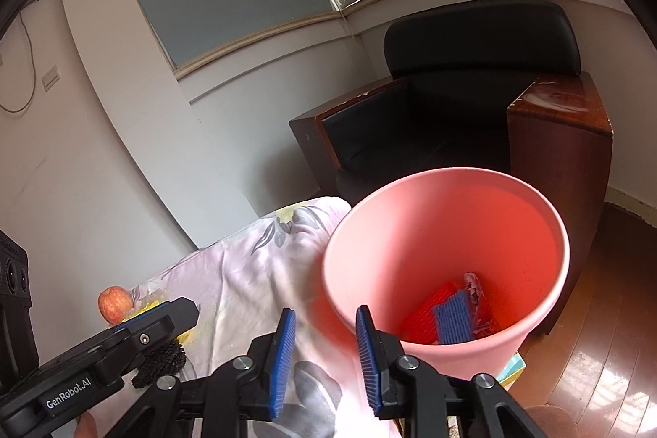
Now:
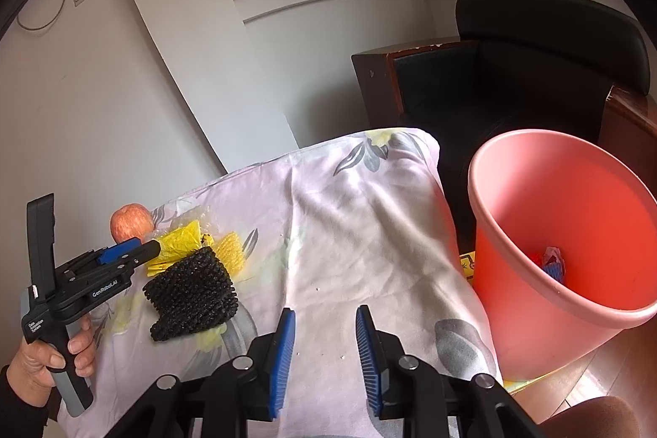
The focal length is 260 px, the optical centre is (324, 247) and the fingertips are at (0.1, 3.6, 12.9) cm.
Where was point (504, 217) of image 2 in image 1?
[405, 260]
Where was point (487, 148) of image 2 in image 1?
[353, 214]
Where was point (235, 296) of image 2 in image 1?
[184, 354]
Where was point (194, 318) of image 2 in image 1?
[157, 370]
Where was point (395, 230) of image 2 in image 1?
[279, 297]
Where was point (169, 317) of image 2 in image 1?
[143, 371]
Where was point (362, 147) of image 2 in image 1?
[273, 226]
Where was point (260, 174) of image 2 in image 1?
[203, 258]
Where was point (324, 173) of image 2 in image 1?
[245, 253]
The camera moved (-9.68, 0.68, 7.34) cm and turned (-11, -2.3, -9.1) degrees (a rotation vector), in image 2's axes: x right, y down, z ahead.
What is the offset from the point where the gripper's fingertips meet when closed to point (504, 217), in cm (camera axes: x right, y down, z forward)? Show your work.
Same point in image 1: (405, 260)
Lens distortion: too large to triangulate
Estimated depth ≈ 24.9 cm
Right of the camera ≈ 21.1 cm
Down from the camera ≈ -3.6 cm
From the fingertips = (right, down, depth) - fingertips = (21.1, -3.6, 24.9) - (0.1, 3.6, 12.9) = (21.0, -7.2, 12.0) cm
Would closing now pinch that exact spot? no
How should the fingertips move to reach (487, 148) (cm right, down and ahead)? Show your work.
Same point in image 1: (353, 214)
Lens distortion: too large to triangulate
Estimated depth ≈ 19.0 cm
Right of the camera ≈ 15.0 cm
Down from the camera ≈ -9.1 cm
From the fingertips = (right, down, depth) - fingertips = (15.0, -9.1, 19.0) - (0.1, 3.6, 12.9) = (14.9, -12.7, 6.1) cm
Would closing now pinch that exact spot? no
